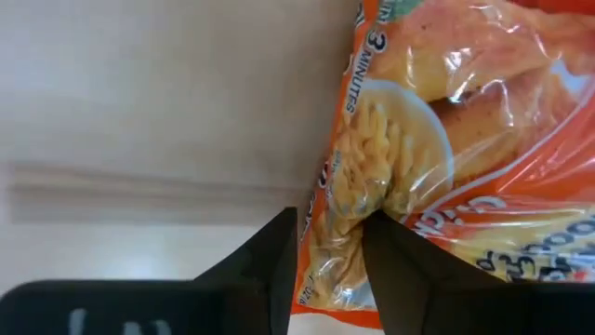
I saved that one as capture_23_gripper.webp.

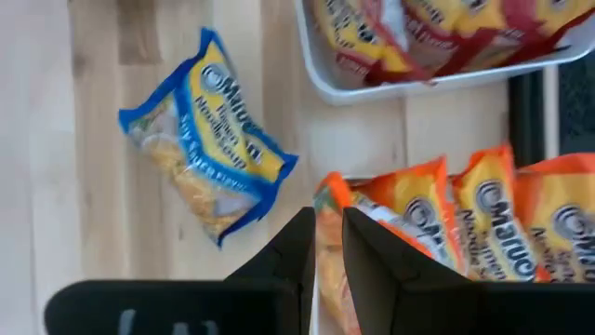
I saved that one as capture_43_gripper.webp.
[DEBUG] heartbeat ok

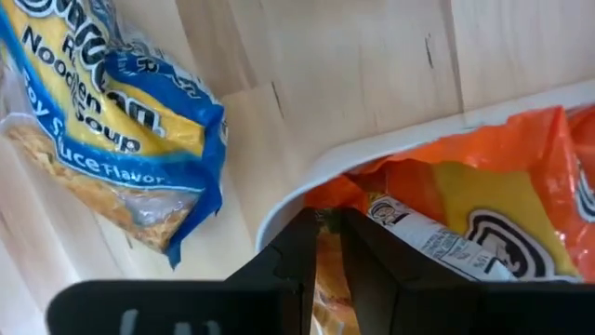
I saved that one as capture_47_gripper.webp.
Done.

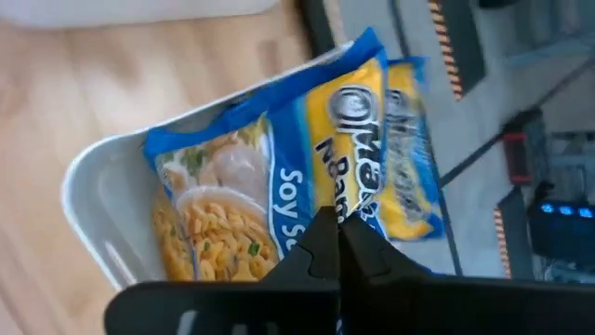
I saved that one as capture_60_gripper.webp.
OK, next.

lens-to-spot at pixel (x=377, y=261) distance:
68 mm.
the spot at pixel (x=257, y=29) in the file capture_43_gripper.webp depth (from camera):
275 mm.
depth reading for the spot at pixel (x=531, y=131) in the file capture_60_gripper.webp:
2066 mm.
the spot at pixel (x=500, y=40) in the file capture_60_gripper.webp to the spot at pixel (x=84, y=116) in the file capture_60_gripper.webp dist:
2567 mm.
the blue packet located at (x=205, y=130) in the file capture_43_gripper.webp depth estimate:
231 mm.
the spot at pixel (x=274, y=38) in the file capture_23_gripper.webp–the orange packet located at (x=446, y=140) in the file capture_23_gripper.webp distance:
60 mm.
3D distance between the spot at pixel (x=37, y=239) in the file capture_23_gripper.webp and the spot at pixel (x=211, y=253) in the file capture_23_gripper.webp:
53 mm.
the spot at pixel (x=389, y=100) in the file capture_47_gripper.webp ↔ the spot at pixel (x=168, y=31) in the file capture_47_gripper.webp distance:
120 mm.
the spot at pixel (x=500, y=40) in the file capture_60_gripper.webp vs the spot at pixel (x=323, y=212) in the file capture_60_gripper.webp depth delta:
1968 mm.
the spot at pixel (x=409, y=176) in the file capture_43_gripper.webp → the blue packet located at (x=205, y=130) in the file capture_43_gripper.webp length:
150 mm.
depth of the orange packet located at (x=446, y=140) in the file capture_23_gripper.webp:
95 mm.
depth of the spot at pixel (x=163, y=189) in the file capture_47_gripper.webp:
136 mm.
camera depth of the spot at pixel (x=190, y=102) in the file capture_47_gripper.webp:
114 mm.
